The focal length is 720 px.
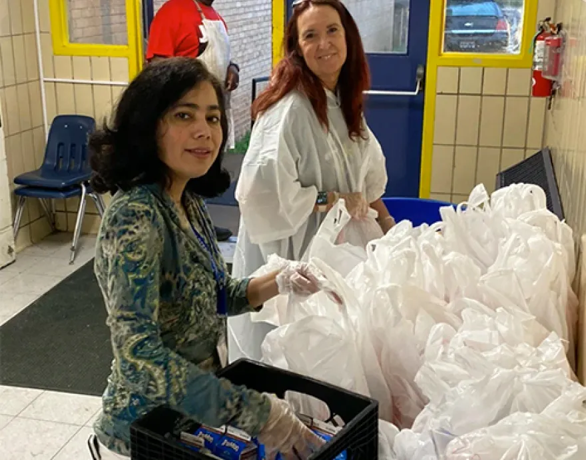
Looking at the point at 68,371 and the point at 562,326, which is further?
the point at 68,371

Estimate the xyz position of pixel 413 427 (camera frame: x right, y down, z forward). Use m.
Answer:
(0.18, 0.29, 1.06)

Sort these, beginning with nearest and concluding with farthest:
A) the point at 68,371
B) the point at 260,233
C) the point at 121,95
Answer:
the point at 121,95 → the point at 260,233 → the point at 68,371

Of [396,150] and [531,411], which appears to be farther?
[396,150]

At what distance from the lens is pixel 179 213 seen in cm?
129

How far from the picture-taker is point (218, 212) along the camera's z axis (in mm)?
5484

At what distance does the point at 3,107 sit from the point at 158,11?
1128 mm

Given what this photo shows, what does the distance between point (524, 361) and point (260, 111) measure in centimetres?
151

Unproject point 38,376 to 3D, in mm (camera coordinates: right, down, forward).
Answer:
(-1096, 631, 3117)

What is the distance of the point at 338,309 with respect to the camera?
52.3 inches

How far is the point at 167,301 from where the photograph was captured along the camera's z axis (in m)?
1.26

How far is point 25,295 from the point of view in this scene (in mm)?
3943

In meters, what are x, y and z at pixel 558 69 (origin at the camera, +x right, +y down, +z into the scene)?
(0.88, -0.53, 2.38)

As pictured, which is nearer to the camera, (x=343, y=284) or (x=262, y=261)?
(x=343, y=284)

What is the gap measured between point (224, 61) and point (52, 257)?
1638 mm

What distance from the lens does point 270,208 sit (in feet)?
7.37

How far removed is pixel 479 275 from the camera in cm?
135

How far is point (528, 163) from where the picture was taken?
2695mm

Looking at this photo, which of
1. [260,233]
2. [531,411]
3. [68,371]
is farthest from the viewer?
[68,371]

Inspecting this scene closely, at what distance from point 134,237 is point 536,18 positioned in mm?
3310

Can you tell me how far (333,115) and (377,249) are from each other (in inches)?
39.1

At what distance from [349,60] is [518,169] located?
745 mm

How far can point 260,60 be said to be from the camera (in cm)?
755
